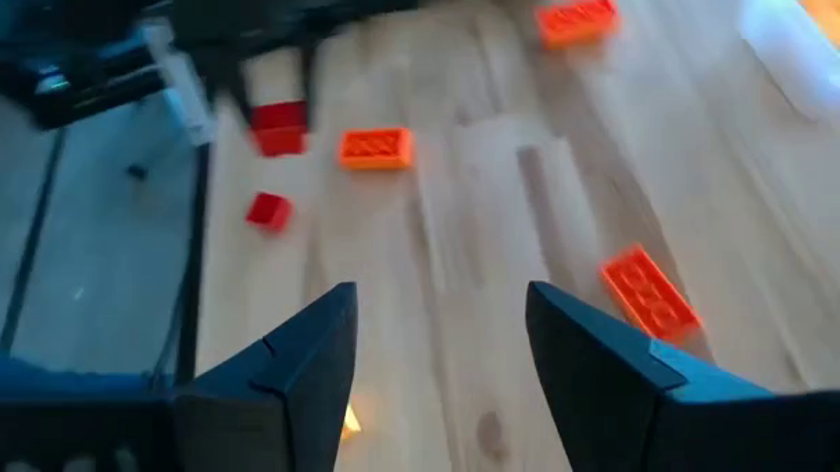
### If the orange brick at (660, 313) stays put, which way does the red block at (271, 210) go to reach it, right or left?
Right

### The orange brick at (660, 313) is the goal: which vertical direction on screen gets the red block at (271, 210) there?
Down

